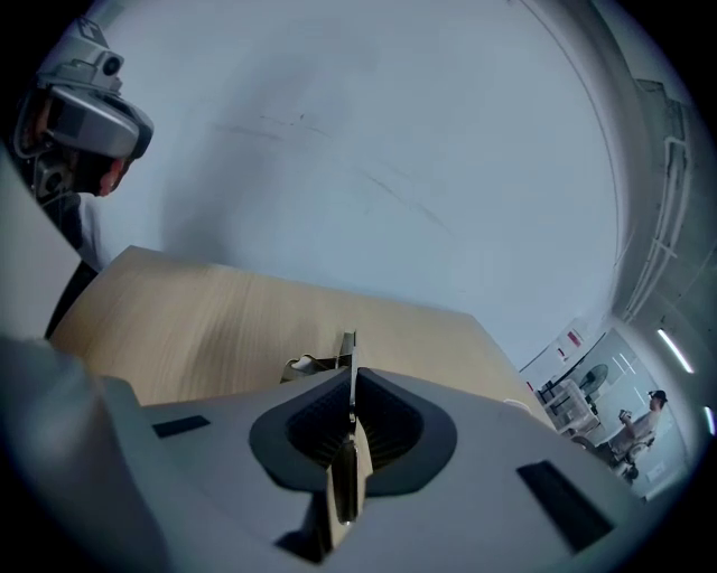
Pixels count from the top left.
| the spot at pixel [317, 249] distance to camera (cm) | 49.3 |
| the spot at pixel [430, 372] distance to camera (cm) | 26.5 |
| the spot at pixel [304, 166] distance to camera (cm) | 36.9 |
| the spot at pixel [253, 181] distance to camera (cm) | 37.3 |
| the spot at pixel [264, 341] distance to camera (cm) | 17.8 |
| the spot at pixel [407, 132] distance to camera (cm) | 33.7 |
